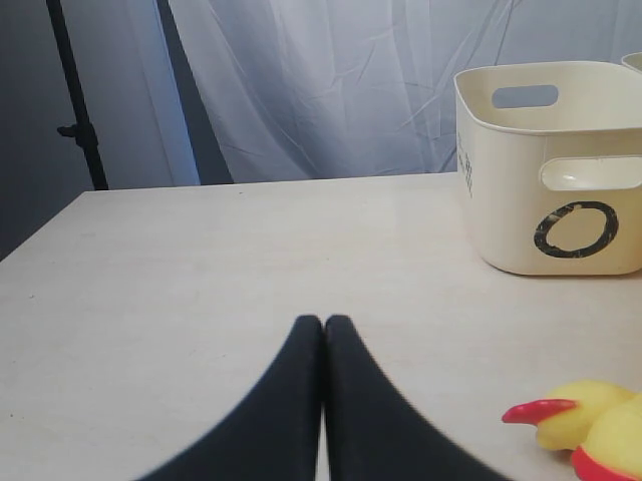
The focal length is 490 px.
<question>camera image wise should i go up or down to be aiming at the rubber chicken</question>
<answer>Down</answer>
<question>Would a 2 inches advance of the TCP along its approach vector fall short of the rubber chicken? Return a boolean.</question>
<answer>True</answer>
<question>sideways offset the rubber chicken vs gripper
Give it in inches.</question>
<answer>5.6 inches right</answer>
